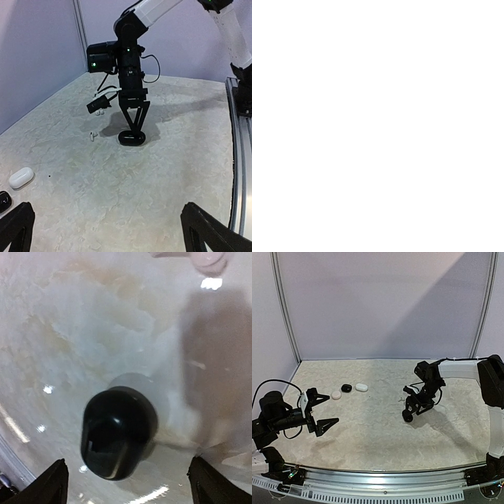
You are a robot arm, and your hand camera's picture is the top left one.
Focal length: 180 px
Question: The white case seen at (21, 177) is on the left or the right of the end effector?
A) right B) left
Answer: B) left

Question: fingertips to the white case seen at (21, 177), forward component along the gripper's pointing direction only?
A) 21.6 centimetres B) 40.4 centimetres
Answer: A) 21.6 centimetres

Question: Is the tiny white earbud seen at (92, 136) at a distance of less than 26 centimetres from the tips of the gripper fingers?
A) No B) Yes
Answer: A) No

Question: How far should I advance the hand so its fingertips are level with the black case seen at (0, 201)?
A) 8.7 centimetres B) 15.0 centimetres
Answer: B) 15.0 centimetres

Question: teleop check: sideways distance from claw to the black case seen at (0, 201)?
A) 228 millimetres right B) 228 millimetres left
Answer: B) 228 millimetres left

